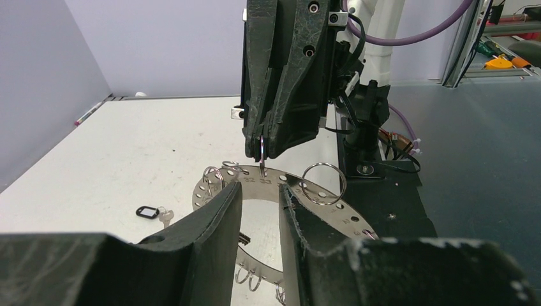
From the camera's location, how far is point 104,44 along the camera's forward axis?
829 mm

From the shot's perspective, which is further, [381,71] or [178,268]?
[381,71]

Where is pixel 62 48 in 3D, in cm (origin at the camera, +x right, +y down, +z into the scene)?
(-57.0, -29.9, 75.2)

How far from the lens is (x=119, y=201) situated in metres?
0.522

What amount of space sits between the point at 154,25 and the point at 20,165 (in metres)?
0.491

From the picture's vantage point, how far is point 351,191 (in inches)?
18.90

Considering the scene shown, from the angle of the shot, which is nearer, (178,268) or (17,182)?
(178,268)

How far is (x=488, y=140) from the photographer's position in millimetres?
546

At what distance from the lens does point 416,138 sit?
0.572 meters

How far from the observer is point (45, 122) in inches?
28.19

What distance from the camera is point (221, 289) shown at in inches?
3.49

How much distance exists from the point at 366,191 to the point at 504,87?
0.532 m

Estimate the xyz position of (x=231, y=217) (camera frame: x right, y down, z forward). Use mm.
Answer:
(-15, 24, 110)

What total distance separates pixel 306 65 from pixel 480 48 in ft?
3.396

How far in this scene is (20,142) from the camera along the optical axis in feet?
2.154

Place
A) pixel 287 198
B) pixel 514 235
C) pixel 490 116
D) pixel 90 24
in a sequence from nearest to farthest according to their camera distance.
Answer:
pixel 287 198 < pixel 514 235 < pixel 490 116 < pixel 90 24

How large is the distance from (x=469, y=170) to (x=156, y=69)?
85.4 centimetres
